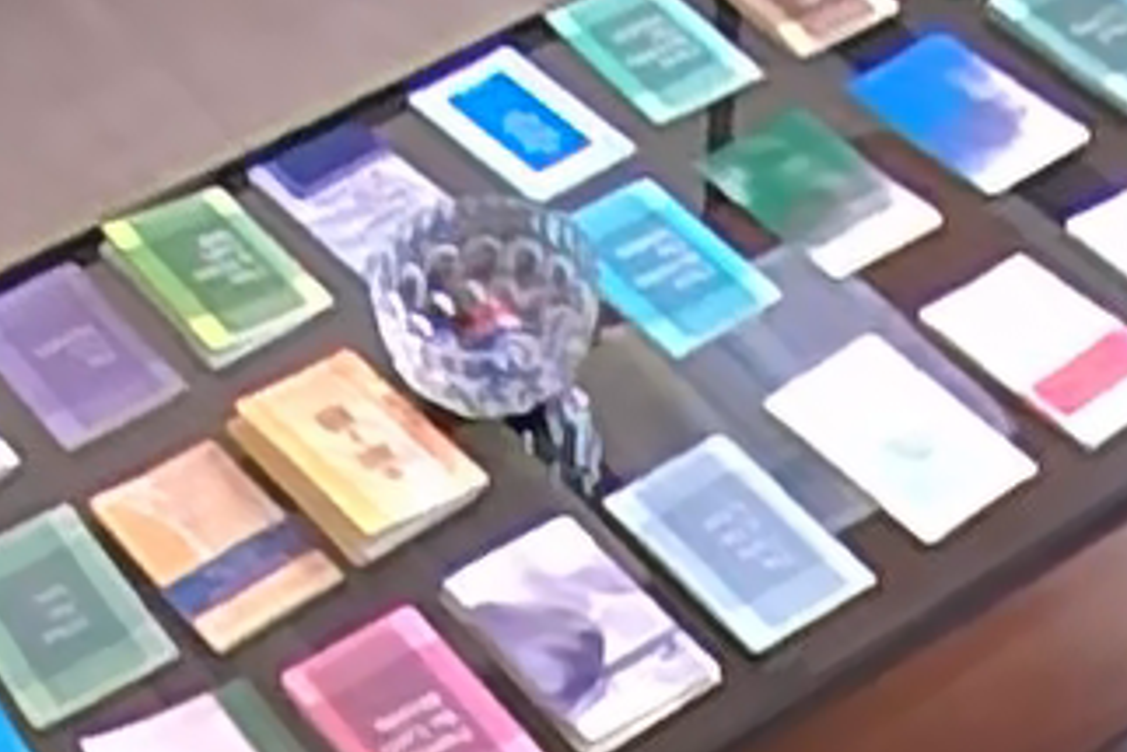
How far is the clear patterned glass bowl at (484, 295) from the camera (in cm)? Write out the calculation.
Opposite edges: (369, 299), (600, 299)
Physical span: about 14.9 cm
Span in pixels = 600 - 369 = 231 px
Focal length: about 2210 px
Depth = focal length * physical span / span in pixels = 2210 * 14.9 / 231 = 142.5 cm
